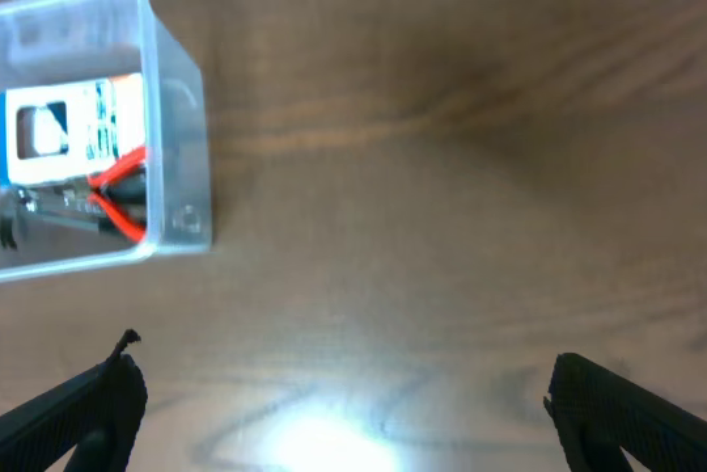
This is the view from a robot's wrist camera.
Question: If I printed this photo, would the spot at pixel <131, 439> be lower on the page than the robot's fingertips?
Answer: yes

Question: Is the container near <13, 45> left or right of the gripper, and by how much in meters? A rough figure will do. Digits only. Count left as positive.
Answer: +0.25

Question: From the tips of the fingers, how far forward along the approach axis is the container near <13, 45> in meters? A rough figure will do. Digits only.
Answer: 0.27

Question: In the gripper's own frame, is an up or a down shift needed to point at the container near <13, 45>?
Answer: up

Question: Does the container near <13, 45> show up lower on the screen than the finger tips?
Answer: no

